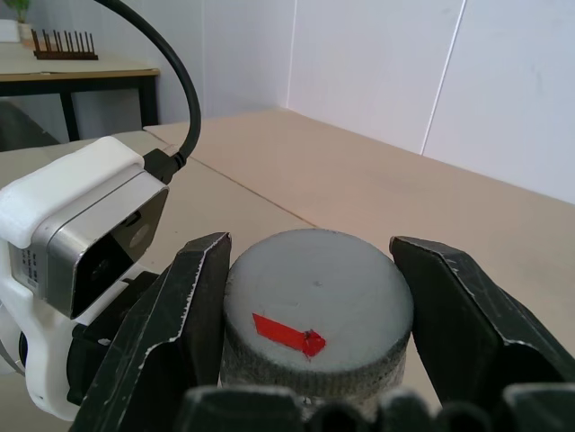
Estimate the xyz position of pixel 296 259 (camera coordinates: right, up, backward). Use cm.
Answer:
(0.3, -1.2, -9.3)

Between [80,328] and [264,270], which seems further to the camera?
[80,328]

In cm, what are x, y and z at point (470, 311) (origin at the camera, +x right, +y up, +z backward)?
(3.3, -1.8, -6.3)

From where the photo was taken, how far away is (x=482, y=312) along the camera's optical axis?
0.061 metres

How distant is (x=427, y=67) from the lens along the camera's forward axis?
69.0cm

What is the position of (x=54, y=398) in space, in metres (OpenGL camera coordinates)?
(-0.089, -0.071, -0.134)

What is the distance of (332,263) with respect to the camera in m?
0.093

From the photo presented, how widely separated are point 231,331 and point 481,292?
51 mm

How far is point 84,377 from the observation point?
133 mm

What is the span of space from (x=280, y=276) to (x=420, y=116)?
728 millimetres

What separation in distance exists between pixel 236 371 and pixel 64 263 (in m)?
0.057

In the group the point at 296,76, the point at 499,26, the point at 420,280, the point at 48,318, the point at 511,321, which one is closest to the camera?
the point at 511,321

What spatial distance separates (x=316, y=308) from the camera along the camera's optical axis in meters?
0.080

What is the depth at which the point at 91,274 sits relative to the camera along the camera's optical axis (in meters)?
0.107

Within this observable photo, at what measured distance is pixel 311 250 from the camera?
0.097m

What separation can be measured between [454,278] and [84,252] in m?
0.091

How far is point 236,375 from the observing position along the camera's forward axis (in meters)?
0.081

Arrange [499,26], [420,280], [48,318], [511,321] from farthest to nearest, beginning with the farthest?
1. [499,26]
2. [48,318]
3. [420,280]
4. [511,321]

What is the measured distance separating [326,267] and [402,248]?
0.072 feet

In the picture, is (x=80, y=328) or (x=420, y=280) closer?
(x=420, y=280)

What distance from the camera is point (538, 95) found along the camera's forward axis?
585mm

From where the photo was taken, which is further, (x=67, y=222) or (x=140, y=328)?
(x=67, y=222)
